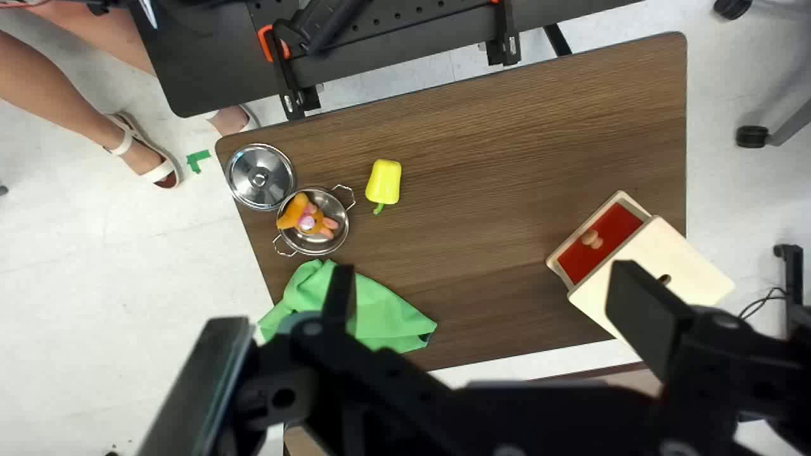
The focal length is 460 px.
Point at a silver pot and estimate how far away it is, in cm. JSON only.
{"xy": [336, 209], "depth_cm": 65.9}
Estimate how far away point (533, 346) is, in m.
0.748
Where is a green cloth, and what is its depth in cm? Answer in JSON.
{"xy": [386, 316], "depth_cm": 70.7}
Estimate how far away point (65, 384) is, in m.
1.716
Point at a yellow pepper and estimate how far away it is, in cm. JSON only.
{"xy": [384, 181], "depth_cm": 59.7}
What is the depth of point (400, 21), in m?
0.562
